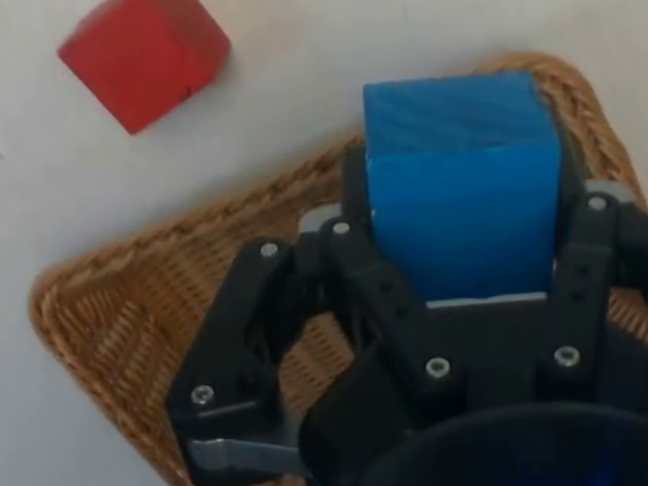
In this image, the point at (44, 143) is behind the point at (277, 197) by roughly 0.06 m.
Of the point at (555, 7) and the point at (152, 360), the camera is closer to the point at (555, 7).
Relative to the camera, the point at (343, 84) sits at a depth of 0.43 m.
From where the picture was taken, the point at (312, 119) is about 0.44 m away.
